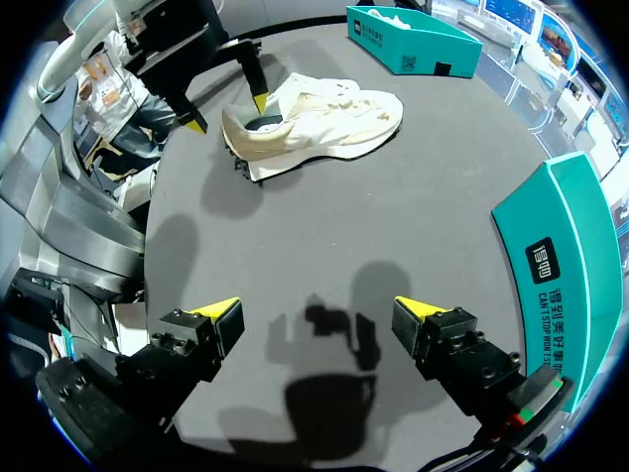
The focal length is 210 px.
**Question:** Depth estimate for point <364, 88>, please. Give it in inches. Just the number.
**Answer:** 14.6

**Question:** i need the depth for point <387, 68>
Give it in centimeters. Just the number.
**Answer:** 39.8

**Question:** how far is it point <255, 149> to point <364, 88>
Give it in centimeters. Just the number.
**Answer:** 30.1

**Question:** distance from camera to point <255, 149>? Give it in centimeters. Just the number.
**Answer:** 26.3

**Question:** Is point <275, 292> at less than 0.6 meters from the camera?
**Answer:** yes

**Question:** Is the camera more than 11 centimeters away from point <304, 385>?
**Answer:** yes

